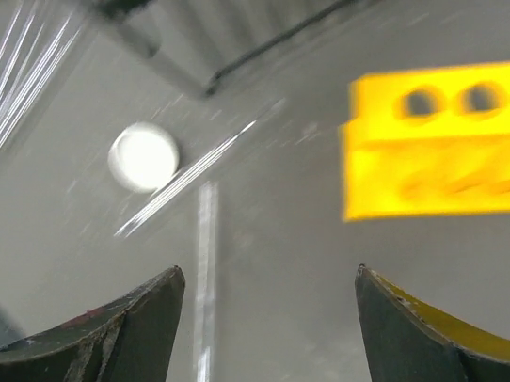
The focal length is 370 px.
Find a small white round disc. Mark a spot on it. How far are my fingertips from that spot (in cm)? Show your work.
Where the fingertips would meet: at (269, 279), depth: about 14.9 cm
Small white round disc: at (143, 159), depth: about 30.8 cm
Forward = object depth - fingertip depth = 30.8 - 14.9 = 15.9 cm
Right of the fingertips: about -10.9 cm
Down from the fingertips: about -7.8 cm
Total distance = sqrt(forward^2 + right^2 + down^2) = sqrt(15.9^2 + (-10.9)^2 + (-7.8)^2) = 20.8 cm
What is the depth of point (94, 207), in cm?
33.0
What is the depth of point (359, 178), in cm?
28.3
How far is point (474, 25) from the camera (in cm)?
28.7
